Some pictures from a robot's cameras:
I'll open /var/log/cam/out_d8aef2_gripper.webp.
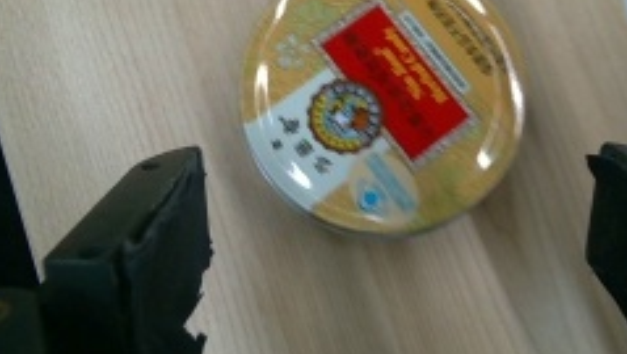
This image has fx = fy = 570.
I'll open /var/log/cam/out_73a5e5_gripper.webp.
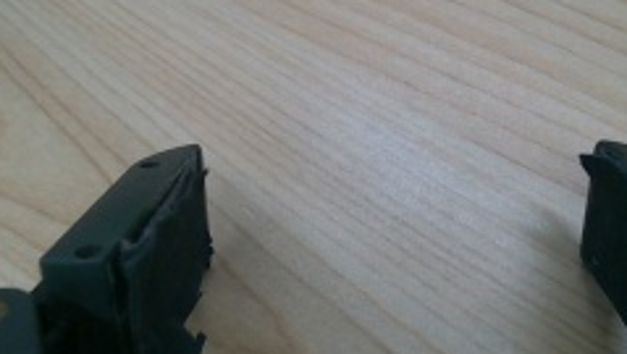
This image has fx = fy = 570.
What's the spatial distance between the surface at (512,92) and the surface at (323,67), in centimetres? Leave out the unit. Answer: 4.1
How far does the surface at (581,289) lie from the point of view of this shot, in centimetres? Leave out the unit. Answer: 9.9
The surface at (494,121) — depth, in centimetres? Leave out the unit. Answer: 11.6
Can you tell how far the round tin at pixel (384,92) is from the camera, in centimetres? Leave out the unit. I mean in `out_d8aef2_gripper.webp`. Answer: 13.4
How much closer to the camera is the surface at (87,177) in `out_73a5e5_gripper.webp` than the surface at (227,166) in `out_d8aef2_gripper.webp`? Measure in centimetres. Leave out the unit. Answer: 4.3
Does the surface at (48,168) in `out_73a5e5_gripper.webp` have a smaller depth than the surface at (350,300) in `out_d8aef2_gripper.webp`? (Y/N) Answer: Y.
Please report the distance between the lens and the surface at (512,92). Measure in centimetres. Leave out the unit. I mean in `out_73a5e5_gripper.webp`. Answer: 11.8
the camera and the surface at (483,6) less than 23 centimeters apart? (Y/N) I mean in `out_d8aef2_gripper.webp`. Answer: Y.
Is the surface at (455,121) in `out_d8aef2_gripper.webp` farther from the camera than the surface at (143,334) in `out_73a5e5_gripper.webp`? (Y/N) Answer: Y.
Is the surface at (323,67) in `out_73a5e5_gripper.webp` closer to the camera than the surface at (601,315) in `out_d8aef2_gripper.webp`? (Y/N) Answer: Y.
